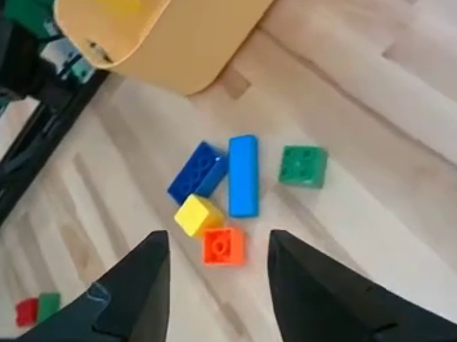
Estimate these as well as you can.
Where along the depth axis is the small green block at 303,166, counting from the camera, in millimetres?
Around 343 millimetres.
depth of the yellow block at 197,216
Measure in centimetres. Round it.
Around 38 centimetres.
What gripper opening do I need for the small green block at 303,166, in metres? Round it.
Around 0.04 metres.
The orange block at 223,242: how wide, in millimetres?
Around 37 millimetres.
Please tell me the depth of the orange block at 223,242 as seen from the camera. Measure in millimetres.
Around 371 millimetres.
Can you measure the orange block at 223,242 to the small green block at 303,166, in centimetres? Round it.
Around 10 centimetres.
